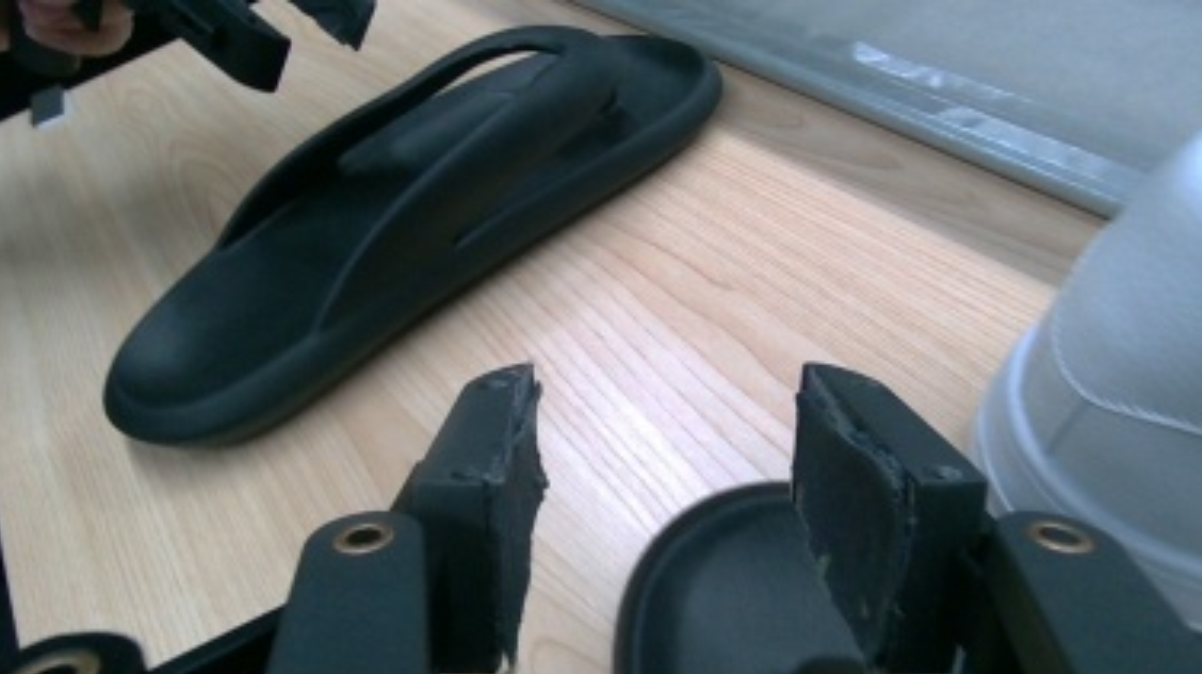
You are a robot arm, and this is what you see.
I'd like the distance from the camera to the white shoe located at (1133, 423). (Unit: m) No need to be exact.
It's about 0.13 m away.

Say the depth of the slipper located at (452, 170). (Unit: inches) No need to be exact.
I'd estimate 10 in.

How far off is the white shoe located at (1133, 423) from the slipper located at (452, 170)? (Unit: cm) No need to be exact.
Roughly 21 cm.

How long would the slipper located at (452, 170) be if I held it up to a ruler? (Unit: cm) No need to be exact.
My estimate is 28 cm.

